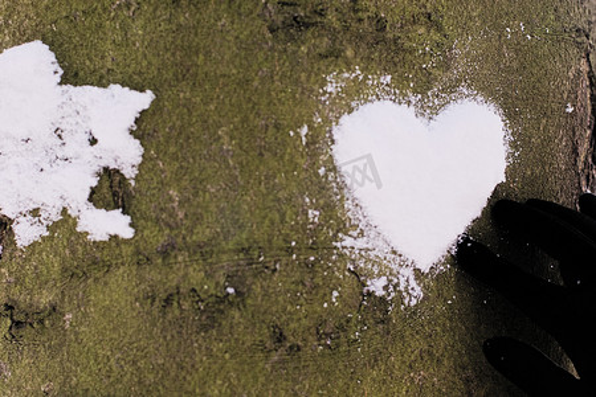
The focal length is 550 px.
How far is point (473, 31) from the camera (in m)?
0.361
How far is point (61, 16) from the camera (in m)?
0.336
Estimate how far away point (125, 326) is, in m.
0.335
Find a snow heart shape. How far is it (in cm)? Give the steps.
Pixel: (421, 171)
Opposite edges: (335, 160), (503, 179)
Apparent size = sqrt((503 - 335)^2 + (179 - 160)^2) = 169 px
Real size: about 10.7 cm
Distance = focal length * real size / apparent size = 550 * 10.7 / 169 = 34.8 cm
